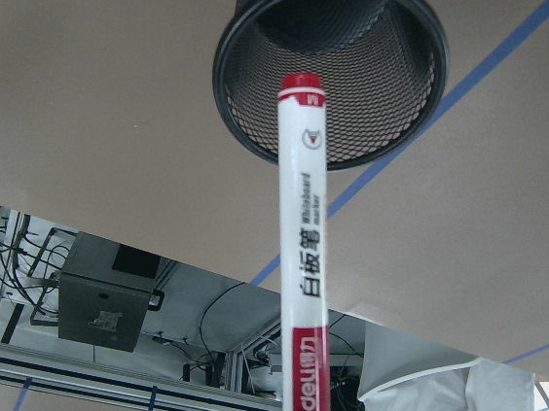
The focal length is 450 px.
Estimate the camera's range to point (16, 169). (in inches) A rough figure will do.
It's 15 in away.

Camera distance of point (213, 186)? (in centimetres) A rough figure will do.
39 cm or so.

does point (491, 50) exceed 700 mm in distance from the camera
no

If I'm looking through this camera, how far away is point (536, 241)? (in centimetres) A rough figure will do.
44 cm or so.

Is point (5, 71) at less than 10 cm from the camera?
no

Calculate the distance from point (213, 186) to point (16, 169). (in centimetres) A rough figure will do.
They're about 17 cm apart.

